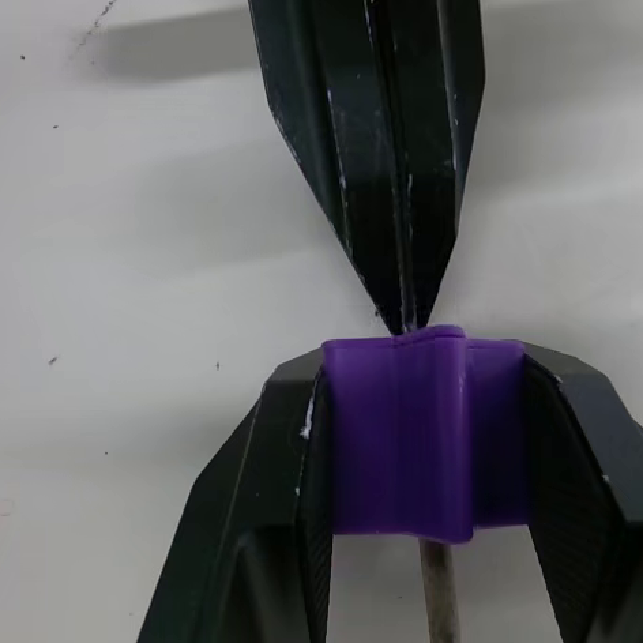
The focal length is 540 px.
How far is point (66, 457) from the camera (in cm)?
10.0
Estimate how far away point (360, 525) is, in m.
0.078
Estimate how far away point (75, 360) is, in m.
0.104
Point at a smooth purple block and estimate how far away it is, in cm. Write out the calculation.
Pixel: (428, 432)
Endpoints: (423, 330), (427, 537)
Size in pixels = √((427 − 423)² + (537 − 330)²) = 207 px
Physical size ≈ 2.9 cm
Depth = focal length × physical size / size in pixels = 540 × 2.9 / 207 = 7.6 cm
